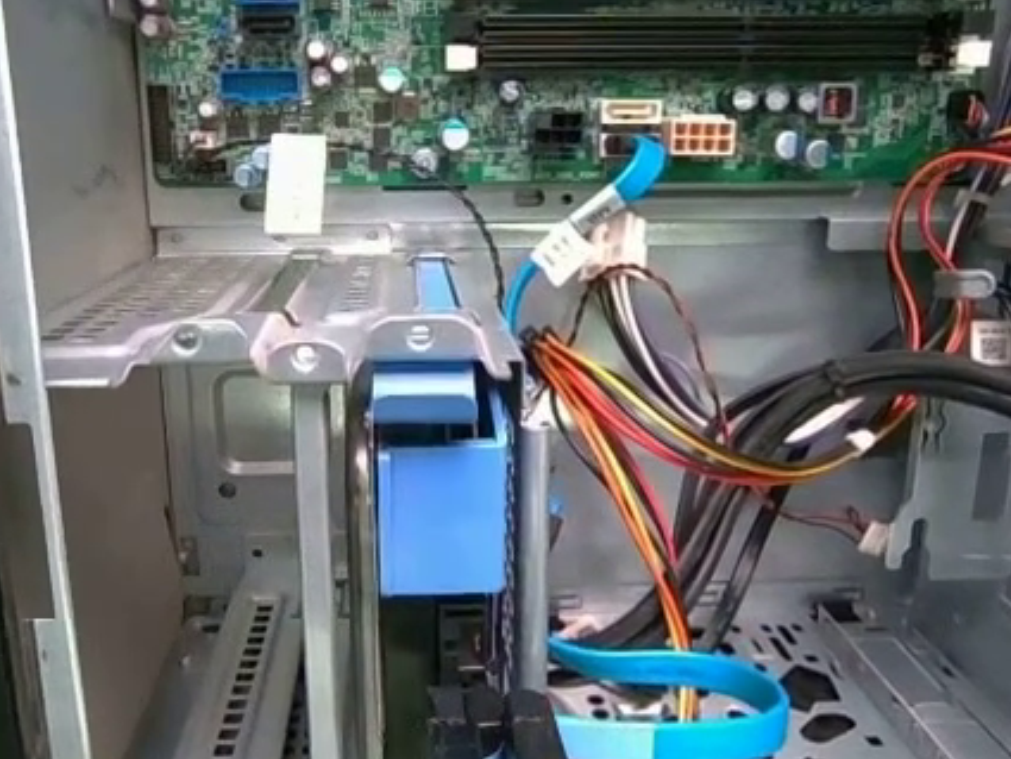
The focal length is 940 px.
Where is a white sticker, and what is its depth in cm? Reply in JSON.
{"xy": [296, 162], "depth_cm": 22.1}
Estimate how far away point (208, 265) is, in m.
0.264
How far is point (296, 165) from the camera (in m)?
0.221
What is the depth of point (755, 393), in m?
0.267
